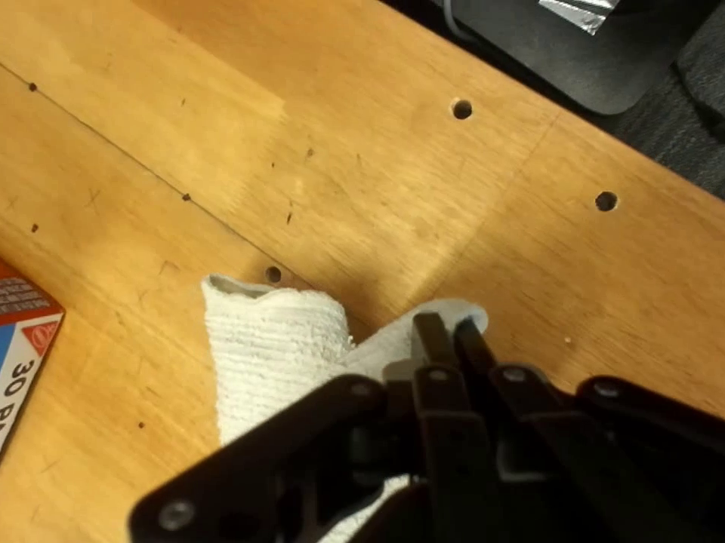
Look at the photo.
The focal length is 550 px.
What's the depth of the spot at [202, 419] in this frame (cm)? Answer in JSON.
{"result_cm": 33}
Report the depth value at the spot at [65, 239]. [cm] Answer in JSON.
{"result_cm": 35}
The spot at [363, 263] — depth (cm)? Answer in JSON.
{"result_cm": 30}
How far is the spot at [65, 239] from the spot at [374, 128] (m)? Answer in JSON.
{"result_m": 0.21}
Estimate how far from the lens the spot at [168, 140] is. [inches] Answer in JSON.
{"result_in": 13}
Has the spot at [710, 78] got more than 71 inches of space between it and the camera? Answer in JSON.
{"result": false}
